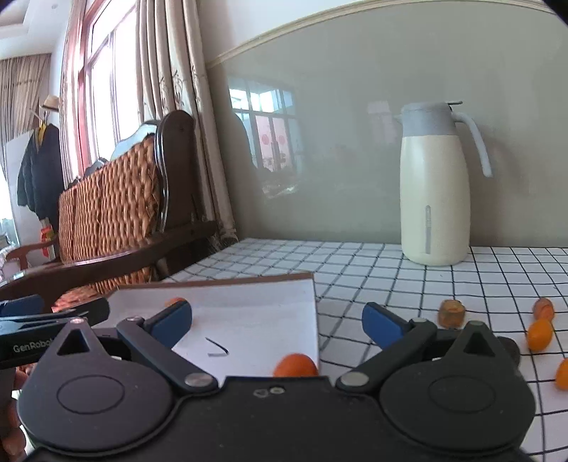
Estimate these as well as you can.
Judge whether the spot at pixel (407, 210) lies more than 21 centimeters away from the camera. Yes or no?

Yes

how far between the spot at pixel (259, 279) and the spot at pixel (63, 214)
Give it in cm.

174.1

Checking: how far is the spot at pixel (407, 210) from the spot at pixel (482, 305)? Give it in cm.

20.3

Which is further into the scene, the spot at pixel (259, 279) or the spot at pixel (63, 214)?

spot at pixel (63, 214)

